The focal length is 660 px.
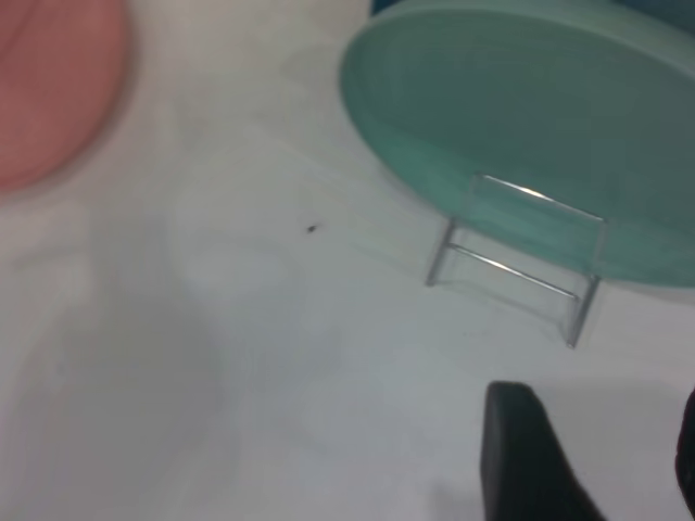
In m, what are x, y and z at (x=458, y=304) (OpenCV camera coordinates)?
(0.069, 0.023, 0.387)

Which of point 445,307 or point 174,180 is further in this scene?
point 174,180

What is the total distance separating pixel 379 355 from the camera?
38.9cm

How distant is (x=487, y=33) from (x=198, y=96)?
0.270m

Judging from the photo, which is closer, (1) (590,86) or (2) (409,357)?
(1) (590,86)

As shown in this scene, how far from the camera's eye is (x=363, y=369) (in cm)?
38.9

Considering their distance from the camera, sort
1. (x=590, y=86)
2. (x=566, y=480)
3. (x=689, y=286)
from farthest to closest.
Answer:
1. (x=689, y=286)
2. (x=590, y=86)
3. (x=566, y=480)

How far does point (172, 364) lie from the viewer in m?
0.411

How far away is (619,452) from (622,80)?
0.700ft

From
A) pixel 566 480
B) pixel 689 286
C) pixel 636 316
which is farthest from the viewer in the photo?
pixel 636 316

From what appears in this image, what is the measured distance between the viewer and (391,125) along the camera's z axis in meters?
0.337

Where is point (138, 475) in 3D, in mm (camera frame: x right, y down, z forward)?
(-122, 126, 399)

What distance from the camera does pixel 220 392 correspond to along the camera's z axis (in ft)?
1.317

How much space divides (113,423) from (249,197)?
0.164 metres

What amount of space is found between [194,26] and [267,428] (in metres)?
0.280

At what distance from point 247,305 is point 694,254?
247 mm

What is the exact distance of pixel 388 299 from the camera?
396 mm

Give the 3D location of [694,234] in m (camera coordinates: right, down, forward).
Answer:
(0.159, -0.014, 0.301)

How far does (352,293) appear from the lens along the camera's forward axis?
0.400m

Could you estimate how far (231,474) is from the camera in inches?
15.32

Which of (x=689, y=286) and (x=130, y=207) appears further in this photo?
(x=130, y=207)

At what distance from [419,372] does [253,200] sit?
15.3cm

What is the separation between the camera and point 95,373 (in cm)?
41.9
